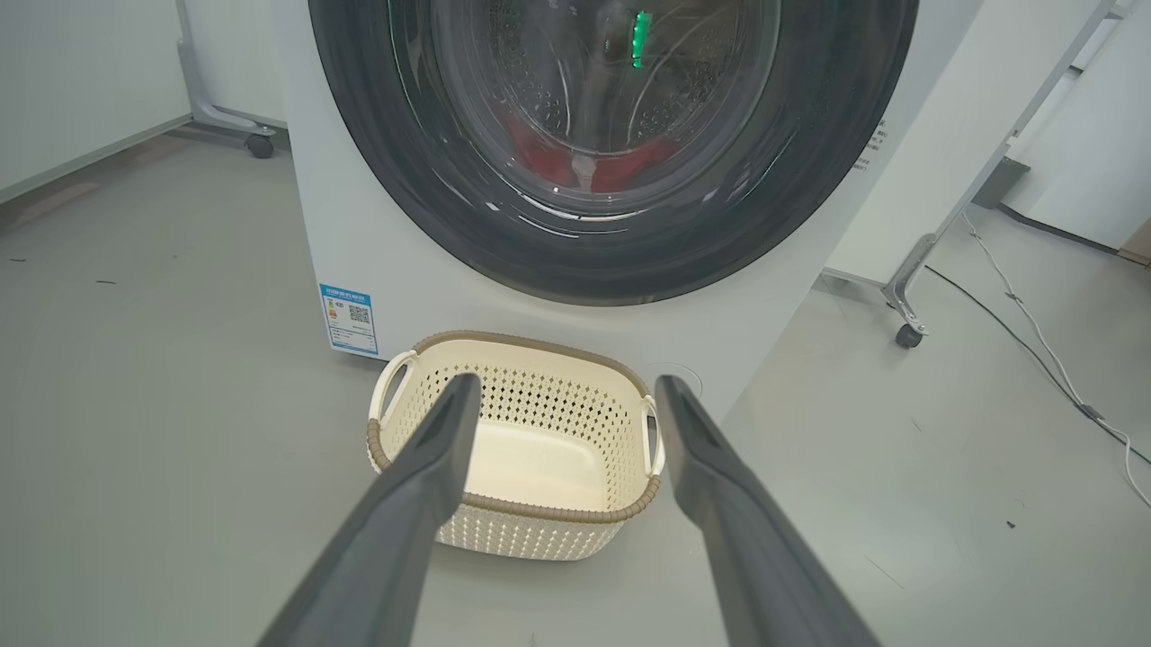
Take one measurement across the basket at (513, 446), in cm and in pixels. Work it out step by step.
Physical size ≈ 24.6 cm
Edges: (494, 553), (534, 340)
Apparent size = √((534 − 494)² + (553 − 340)²) = 217 px
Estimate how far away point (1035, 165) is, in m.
2.48
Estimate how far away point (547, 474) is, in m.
0.59
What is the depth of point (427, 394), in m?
0.54
